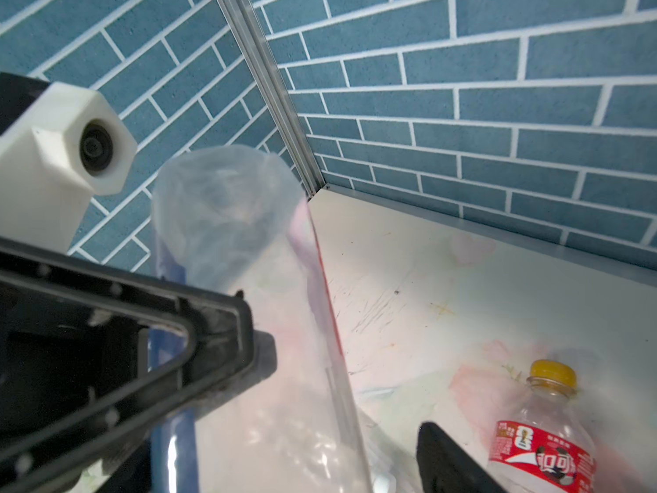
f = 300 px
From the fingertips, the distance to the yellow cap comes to 27.5 cm.
